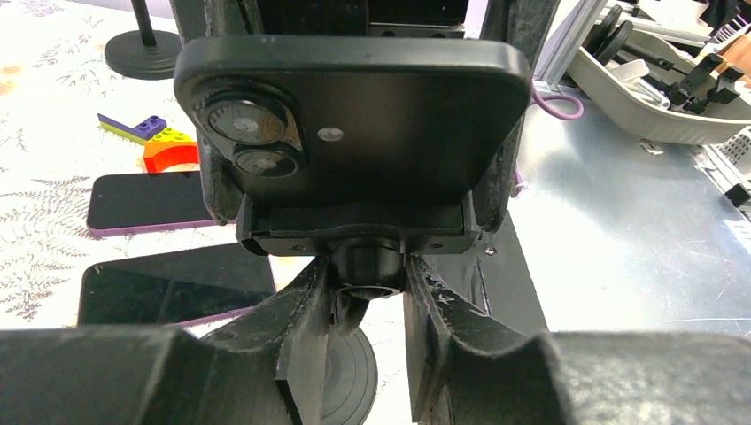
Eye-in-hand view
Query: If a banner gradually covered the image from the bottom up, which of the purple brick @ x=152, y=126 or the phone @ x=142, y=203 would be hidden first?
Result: the phone
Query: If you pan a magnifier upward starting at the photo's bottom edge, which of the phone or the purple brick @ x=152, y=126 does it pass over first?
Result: the phone
